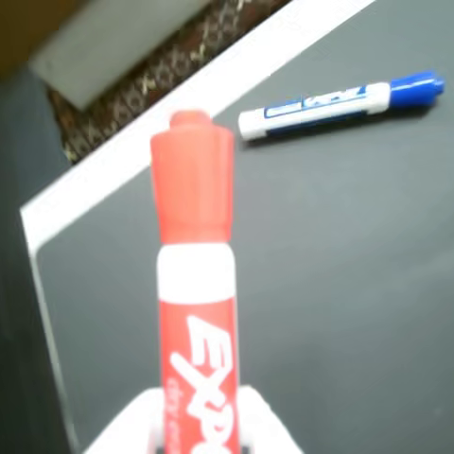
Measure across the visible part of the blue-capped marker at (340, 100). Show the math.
Actual span: about 1.8 cm
Edges: (338, 91), (344, 118)
Span in pixels = sqrt((344 - 338)^2 + (118 - 91)^2) = 28 px
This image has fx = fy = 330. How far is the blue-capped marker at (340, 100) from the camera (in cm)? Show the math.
Distance from the camera = focal length * actual span / span in pixels = 330 * 1.8 / 28 = 21.2 cm
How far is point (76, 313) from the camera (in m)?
0.292
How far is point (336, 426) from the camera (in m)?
0.183
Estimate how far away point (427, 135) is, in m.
0.194
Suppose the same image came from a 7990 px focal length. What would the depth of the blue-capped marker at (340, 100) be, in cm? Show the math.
Distance from the camera = focal length * actual span / span in pixels = 7990 * 1.8 / 28 = 513.6 cm
